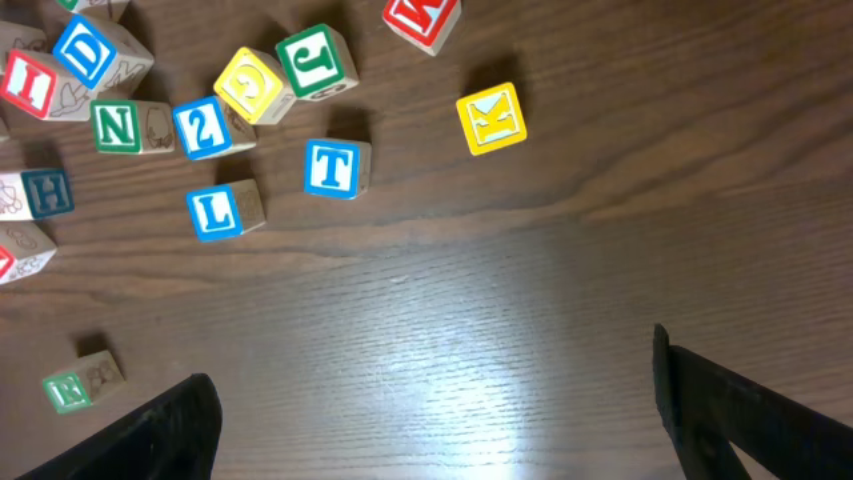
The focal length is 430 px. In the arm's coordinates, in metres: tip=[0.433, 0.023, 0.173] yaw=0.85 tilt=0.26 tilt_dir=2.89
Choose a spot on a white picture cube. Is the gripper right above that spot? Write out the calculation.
White picture cube: at (28, 248)
Where the gripper would land: (458, 236)
Offset right in the picture ~ -0.289 m
Offset up in the picture ~ -0.012 m
Picture right, in the arm's axes = (cos(yaw), sin(yaw)) = (cos(0.85), sin(0.85)) = (0.660, 0.751)
Picture up, in the arm's axes = (-sin(yaw), cos(yaw)) = (-0.751, 0.660)
Move = offset right * picture right + offset up * picture up = -0.289 * (0.660, 0.751) + (-0.012) * (-0.751, 0.660) = (-0.182, -0.225) m
Target = tip + move = (0.433, 0.023) + (-0.182, -0.225) = (0.251, -0.202) m
Length of the move = sqrt((-0.182)**2 + (-0.225)**2) = 0.289 m
Lined up (within 0.02 m)? 0.289 >= 0.02, so no
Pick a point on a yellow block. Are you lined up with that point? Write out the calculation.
Yellow block: at (249, 86)
Where the gripper would land: (458, 236)
Offset right in the picture ~ -0.113 m
Offset up in the picture ~ 0.087 m
Picture right, in the arm's axes = (cos(yaw), sin(yaw)) = (cos(0.85), sin(0.85)) = (0.660, 0.751)
Picture up, in the arm's axes = (-sin(yaw), cos(yaw)) = (-0.751, 0.660)
Move = offset right * picture right + offset up * picture up = -0.113 * (0.660, 0.751) + 0.087 * (-0.751, 0.660) = (-0.140, -0.027) m
Target = tip + move = (0.433, 0.023) + (-0.140, -0.027) = (0.293, -0.004) m
Length of the move = sqrt((-0.140)**2 + (-0.027)**2) = 0.143 m
Lined up (within 0.02 m)? 0.143 >= 0.02, so no
